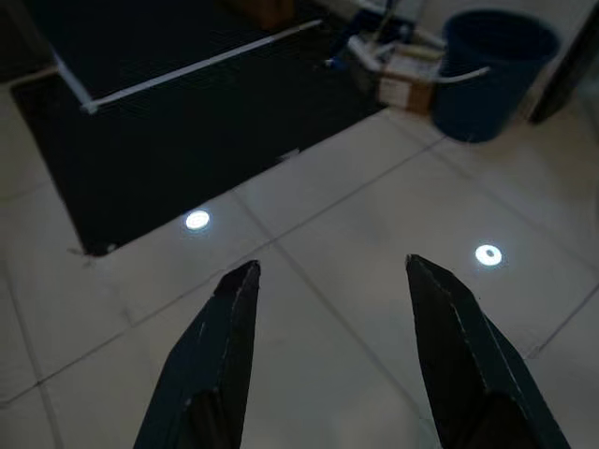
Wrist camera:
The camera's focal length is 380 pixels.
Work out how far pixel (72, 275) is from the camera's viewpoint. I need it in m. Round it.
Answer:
0.88 meters or so.
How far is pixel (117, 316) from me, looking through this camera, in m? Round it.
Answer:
Somewhere near 0.83 meters.
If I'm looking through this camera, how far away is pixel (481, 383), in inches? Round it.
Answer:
Approximately 3 inches.
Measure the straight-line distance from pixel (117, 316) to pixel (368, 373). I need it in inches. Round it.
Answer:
~22 inches
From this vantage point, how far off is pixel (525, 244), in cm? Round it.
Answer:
95 centimeters.
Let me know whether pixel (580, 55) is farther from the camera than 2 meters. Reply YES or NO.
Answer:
NO
